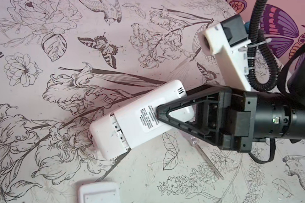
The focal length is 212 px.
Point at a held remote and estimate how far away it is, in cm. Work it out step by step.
Location: (131, 126)
Edges: (131, 101), (151, 139)
Size in pixels = √((151 − 131)² + (139 − 101)²) = 43 px
Physical size ≈ 5.3 cm
Distance = focal length × physical size / size in pixels = 212 × 5.3 / 43 = 26.1 cm
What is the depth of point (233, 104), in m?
0.249
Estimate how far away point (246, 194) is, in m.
0.382
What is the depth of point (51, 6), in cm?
45.2
